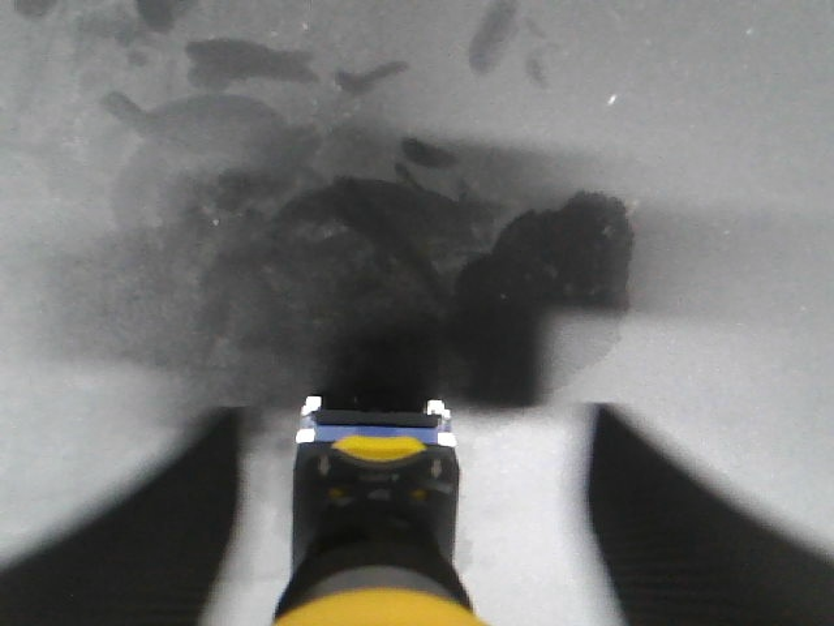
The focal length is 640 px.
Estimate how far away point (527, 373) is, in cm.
14.3
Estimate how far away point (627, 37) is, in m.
0.131
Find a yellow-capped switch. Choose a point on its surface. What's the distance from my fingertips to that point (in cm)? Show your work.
Where the fingertips would meet: pixel (415, 452), depth ≈ 12.0 cm
Yellow-capped switch: pixel (366, 449), depth ≈ 11.1 cm
Forward = object depth − fingertip depth = 11.1 − 12.0 = -0.9 cm
Right of the fingertips ≈ -0.8 cm
Down from the fingertips ≈ -0.3 cm
Straight-line distance = √(forward² + right² + down²) = √((-0.9)² + (-0.8)² + (-0.3)²) = 1.2 cm
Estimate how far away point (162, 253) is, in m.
0.134
